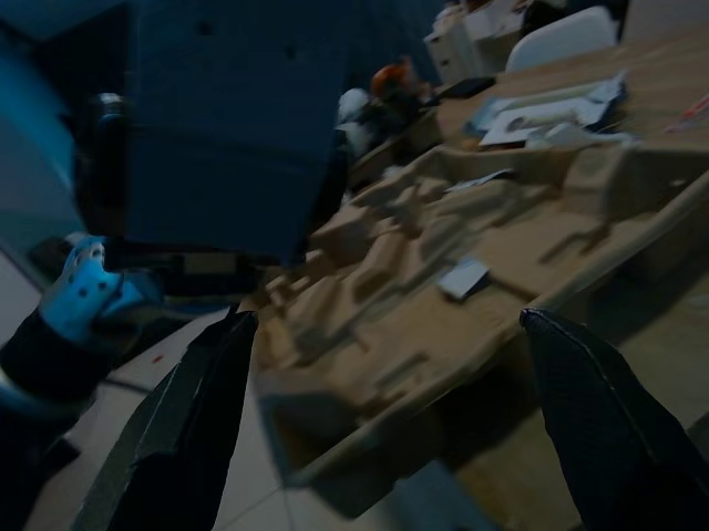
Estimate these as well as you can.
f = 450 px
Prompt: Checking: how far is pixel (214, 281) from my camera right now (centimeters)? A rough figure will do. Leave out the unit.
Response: 17

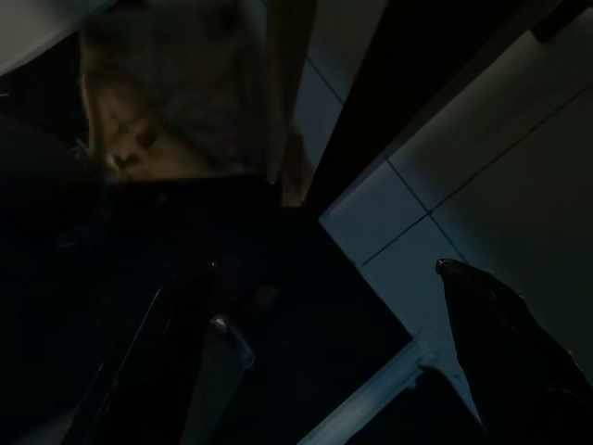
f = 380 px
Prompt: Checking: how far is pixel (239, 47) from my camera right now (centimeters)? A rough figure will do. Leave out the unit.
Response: 84

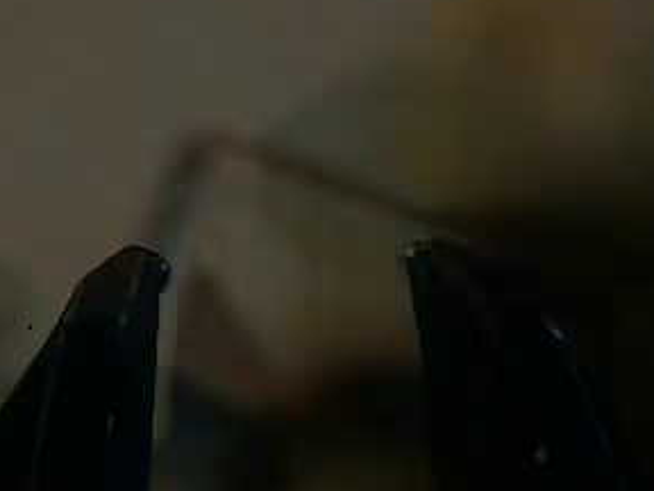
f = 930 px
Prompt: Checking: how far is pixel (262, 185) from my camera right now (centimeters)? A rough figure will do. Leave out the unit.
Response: 13

